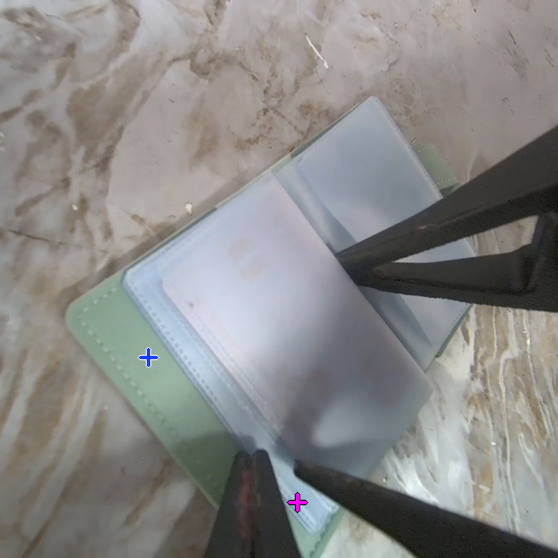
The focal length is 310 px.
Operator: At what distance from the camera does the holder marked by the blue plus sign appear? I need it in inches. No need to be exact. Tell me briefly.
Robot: The holder marked by the blue plus sign is at a depth of 4 in.
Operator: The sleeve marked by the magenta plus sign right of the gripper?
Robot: Yes.
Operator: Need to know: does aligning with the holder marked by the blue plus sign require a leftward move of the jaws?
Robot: Yes.
